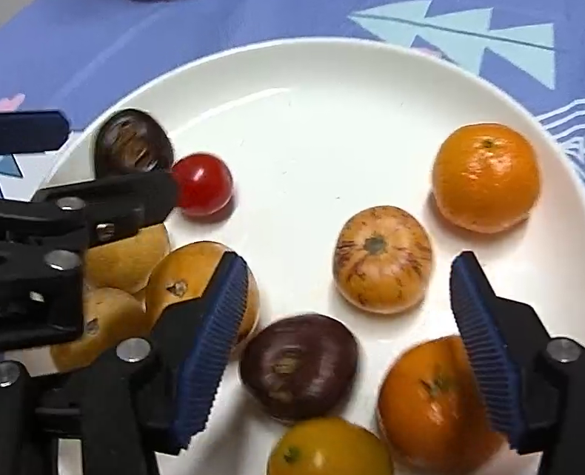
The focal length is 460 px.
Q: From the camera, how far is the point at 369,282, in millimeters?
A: 160
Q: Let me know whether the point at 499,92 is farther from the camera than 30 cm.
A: No
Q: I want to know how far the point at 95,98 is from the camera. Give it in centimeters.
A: 31.0
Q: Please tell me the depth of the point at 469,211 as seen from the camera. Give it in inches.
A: 6.8
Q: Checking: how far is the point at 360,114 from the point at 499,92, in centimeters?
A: 7.6
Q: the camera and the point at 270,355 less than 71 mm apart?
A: No
